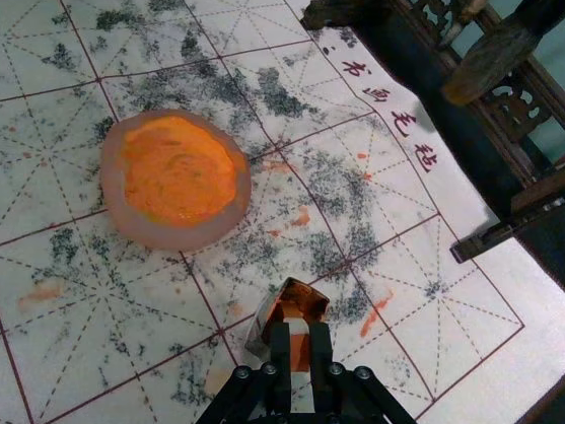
Prompt: Does the small block seen at (x=300, y=352) sit beyond the 300 millimeters mark from the camera?
Response: Nope.

Prompt: Compute the depth of the point at (x=237, y=42) in camera coordinates. Give it in mm. Number only.
Response: 344

Prompt: Which is the more distant of the box seen at (x=295, y=298) and the point at (x=140, y=232)?
Response: point at (x=140, y=232)

Prompt: Tell me the distance between the camera and the point at (x=39, y=391). Give it in mm. Number only.
Response: 196

Prompt: How far is the point at (x=424, y=130) from me, looking through this camera, in mm? Number only.
Response: 348

